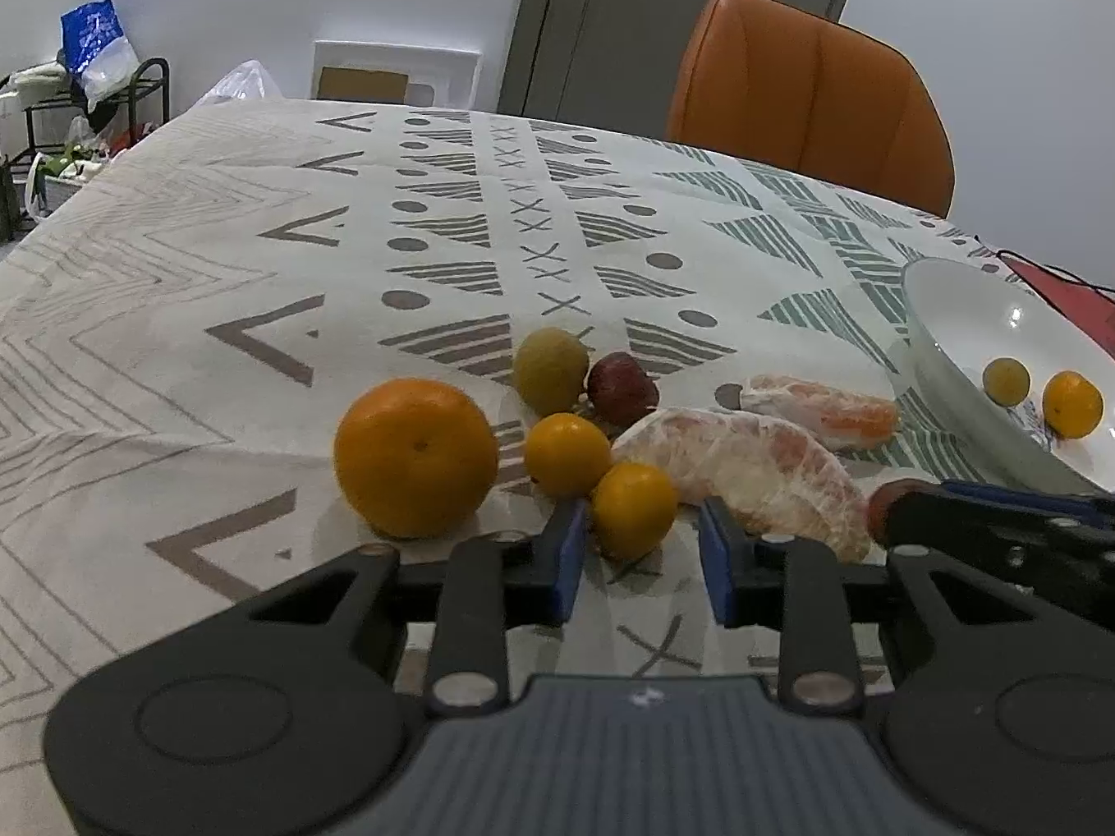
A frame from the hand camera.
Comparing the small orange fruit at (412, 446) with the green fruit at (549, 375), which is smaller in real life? green fruit
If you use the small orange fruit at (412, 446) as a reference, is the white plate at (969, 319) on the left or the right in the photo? right
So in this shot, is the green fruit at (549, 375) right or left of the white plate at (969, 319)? left
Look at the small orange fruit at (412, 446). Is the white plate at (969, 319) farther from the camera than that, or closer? farther
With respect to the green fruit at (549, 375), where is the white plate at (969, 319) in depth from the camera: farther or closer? farther
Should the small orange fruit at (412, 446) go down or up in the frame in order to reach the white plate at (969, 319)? up
